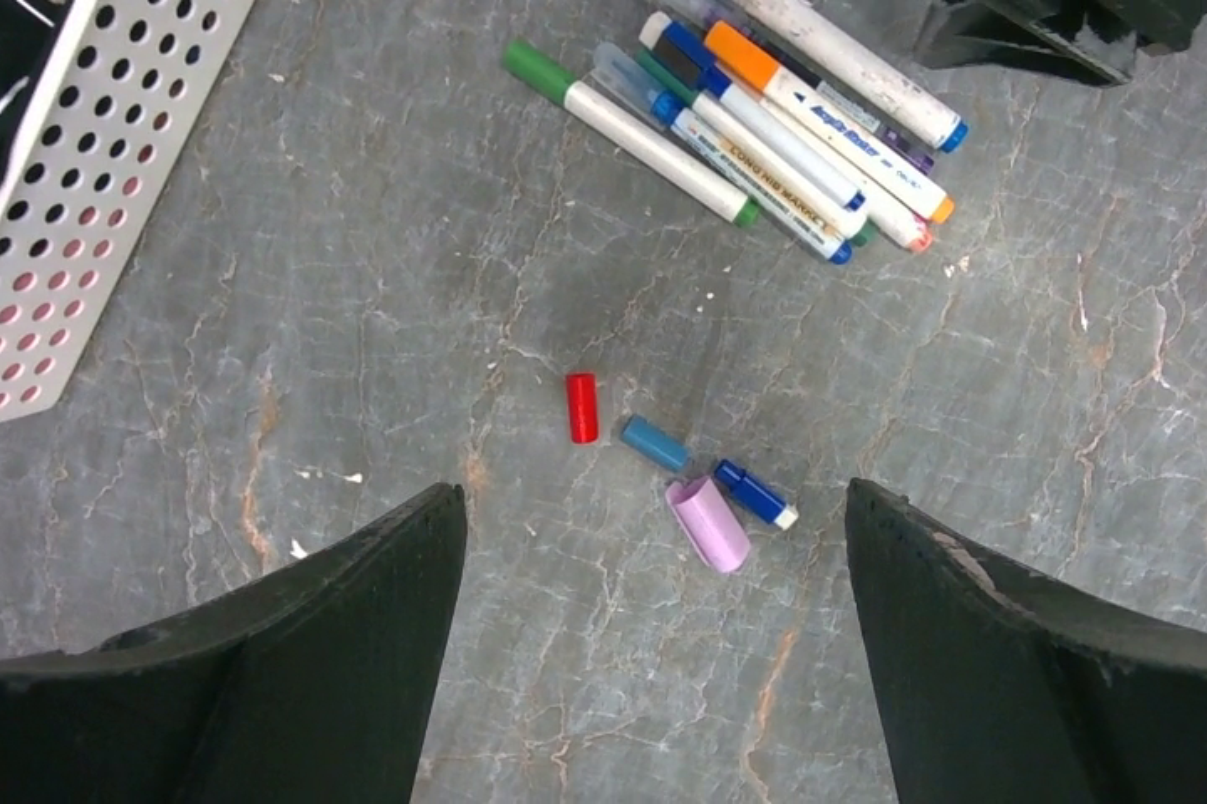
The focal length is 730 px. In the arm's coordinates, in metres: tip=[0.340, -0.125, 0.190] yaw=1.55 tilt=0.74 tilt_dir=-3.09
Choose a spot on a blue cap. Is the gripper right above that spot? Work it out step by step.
Blue cap: at (642, 436)
Where the gripper would land: (682, 386)
Gap right in the picture ≈ -0.018 m
Gap up in the picture ≈ -0.021 m
Picture right, in the arm's axes = (cos(yaw), sin(yaw)) = (cos(1.55), sin(1.55)) = (0.021, 1.000)
Picture up, in the arm's axes = (-sin(yaw), cos(yaw)) = (-1.000, 0.021)
Move = gap right * picture right + gap up * picture up = -0.018 * (0.021, 1.000) + (-0.021) * (-1.000, 0.021) = (0.021, -0.018) m
Goal = tip + move = (0.340, -0.125) + (0.021, -0.018) = (0.361, -0.143) m
Distance to move = sqrt(0.021^2 + (-0.018)^2) = 0.028 m
Lined up (within 0.02 m)? 0.028 >= 0.02, so no
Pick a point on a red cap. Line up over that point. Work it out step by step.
Red cap: at (579, 381)
Where the gripper would land: (682, 386)
Gap right in the picture ≈ -0.045 m
Gap up in the picture ≈ 0.003 m
Picture right, in the arm's axes = (cos(yaw), sin(yaw)) = (cos(1.55), sin(1.55)) = (0.021, 1.000)
Picture up, in the arm's axes = (-sin(yaw), cos(yaw)) = (-1.000, 0.021)
Move = gap right * picture right + gap up * picture up = -0.045 * (0.021, 1.000) + 0.003 * (-1.000, 0.021) = (-0.004, -0.045) m
Goal = tip + move = (0.340, -0.125) + (-0.004, -0.045) = (0.336, -0.170) m
Distance to move = sqrt((-0.004)^2 + (-0.045)^2) = 0.045 m
Lined up before the move (within 0.02 m)? 0.045 >= 0.02, so no
